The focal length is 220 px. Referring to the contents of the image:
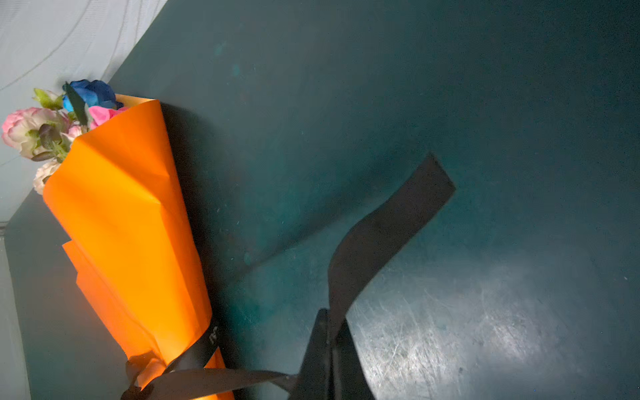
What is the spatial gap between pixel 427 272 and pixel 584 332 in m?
0.10

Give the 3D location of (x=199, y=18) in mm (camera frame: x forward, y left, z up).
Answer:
(315, 177, 231)

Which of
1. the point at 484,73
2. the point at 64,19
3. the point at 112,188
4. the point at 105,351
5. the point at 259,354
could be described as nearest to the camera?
the point at 484,73

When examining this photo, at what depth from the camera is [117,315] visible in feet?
1.05

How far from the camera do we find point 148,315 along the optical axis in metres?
0.23

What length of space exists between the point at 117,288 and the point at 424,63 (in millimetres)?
360

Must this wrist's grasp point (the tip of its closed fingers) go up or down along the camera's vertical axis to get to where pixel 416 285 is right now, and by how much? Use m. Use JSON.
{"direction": "down", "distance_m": 0.024}

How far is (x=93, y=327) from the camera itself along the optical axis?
16.30 inches

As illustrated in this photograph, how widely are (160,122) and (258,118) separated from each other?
0.12m

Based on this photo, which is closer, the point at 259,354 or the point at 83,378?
the point at 259,354

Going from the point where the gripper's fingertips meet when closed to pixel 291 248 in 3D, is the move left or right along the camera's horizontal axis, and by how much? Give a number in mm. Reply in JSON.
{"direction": "left", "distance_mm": 36}

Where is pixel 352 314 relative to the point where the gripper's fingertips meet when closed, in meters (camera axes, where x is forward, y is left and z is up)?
(0.124, -0.028, -0.059)

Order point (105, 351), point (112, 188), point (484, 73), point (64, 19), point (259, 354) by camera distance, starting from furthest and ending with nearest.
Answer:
point (105, 351)
point (64, 19)
point (259, 354)
point (112, 188)
point (484, 73)

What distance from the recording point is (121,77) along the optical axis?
39.2 centimetres

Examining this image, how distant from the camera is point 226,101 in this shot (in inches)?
11.46

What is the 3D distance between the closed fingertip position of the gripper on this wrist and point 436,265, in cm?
13.5

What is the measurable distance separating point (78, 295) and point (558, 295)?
718 millimetres

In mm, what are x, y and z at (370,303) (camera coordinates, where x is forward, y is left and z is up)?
(212, -43, -97)

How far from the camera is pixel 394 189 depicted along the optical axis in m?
0.20

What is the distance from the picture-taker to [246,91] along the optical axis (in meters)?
0.28

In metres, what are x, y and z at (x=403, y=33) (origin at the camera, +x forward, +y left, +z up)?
(0.205, -0.071, 0.137)

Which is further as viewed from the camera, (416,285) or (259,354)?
(259,354)

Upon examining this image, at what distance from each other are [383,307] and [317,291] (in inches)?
2.66

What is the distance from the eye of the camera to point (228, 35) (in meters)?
0.29

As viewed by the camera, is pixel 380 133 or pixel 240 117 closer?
pixel 380 133

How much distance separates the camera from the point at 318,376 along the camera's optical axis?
66mm

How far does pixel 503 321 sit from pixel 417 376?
83mm
